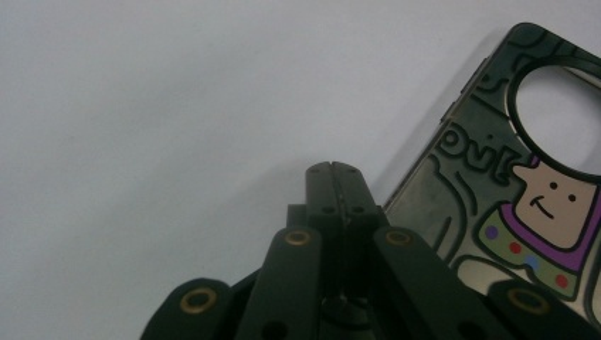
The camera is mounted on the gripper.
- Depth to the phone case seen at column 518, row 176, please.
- 12.1 centimetres
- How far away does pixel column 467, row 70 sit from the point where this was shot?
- 14.2 centimetres
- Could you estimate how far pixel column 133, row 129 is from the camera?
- 12.5 centimetres
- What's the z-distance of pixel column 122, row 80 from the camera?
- 13.3 centimetres
